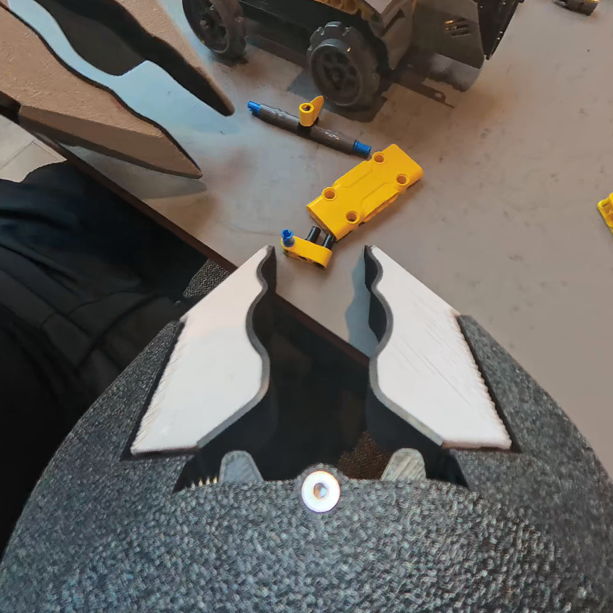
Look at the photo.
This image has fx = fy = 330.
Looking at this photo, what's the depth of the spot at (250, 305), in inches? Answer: about 3.9 in
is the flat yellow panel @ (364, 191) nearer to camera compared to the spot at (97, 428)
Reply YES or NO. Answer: NO
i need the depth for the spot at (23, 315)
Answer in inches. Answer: about 9.6 in
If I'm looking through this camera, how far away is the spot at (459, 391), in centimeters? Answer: about 7.3 cm
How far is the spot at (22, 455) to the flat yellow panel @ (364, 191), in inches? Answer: about 8.3 in
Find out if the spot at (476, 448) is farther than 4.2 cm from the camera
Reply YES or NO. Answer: YES
